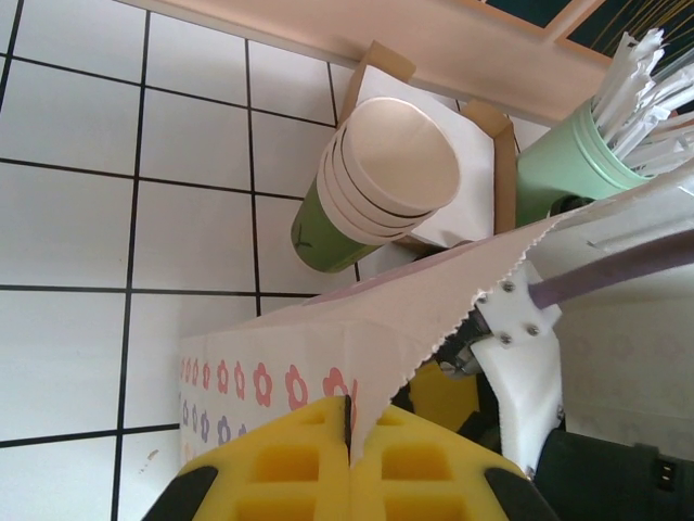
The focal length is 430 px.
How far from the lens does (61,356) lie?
0.29m

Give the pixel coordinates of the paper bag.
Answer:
(326, 338)

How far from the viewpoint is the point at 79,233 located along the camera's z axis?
32.2 centimetres

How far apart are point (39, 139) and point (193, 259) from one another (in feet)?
0.50

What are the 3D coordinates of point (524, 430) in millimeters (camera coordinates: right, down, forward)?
(62, 58, 148)

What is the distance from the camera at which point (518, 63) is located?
61.1 cm

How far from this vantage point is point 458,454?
68mm

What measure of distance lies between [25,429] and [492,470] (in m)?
0.31

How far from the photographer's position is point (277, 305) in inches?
14.57

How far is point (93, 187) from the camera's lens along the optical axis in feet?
1.11

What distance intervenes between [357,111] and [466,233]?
23.8cm

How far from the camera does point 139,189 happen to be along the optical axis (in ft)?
1.17

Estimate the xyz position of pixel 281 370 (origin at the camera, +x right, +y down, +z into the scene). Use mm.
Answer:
(-20, 34, 136)

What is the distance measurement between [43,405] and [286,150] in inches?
11.69

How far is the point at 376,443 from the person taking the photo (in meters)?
0.07

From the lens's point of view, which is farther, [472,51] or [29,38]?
[472,51]

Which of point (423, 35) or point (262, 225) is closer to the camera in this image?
point (262, 225)

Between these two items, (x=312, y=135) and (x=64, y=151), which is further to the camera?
(x=312, y=135)
